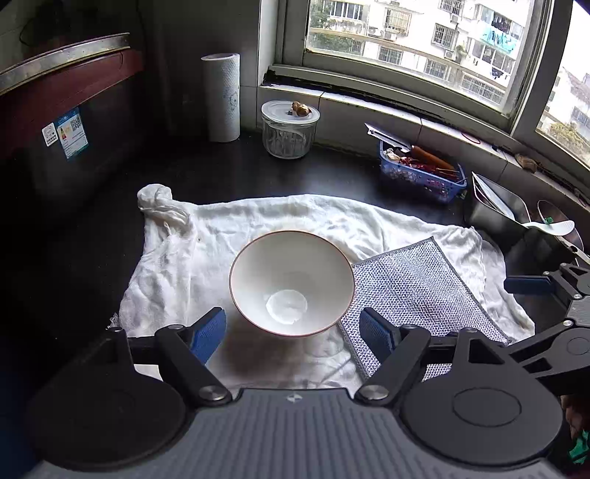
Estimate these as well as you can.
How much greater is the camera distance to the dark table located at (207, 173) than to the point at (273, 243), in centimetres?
15.5

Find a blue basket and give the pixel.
(420, 173)

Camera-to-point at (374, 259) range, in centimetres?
32.7

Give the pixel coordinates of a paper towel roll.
(221, 98)

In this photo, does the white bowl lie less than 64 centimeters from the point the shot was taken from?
Yes.

